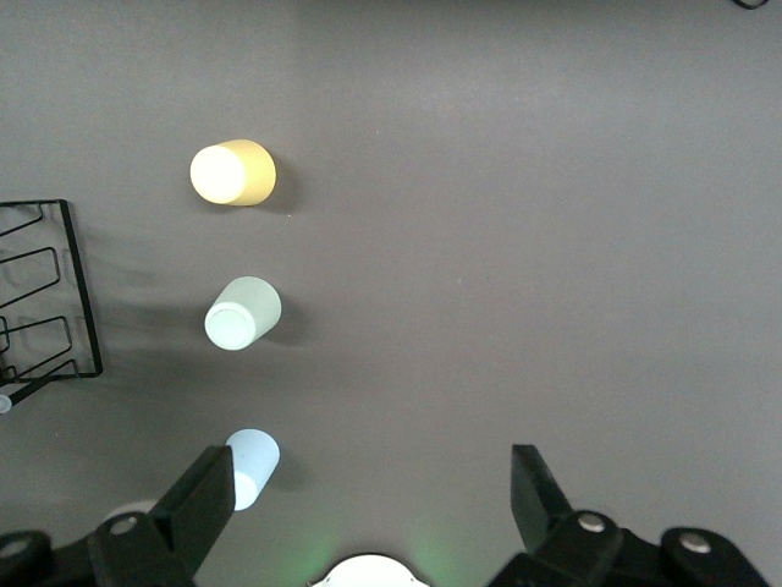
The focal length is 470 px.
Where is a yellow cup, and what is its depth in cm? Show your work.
Pixel: (232, 171)
Edge pixels: (233, 140), (233, 204)
Span in pixels = 204 - 140 = 64 px
Physical span: about 6.9 cm
Depth = focal length * physical span / span in pixels = 470 * 6.9 / 64 = 50.7 cm
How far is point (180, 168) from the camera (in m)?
0.55
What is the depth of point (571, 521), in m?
0.11
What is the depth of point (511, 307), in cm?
60.6
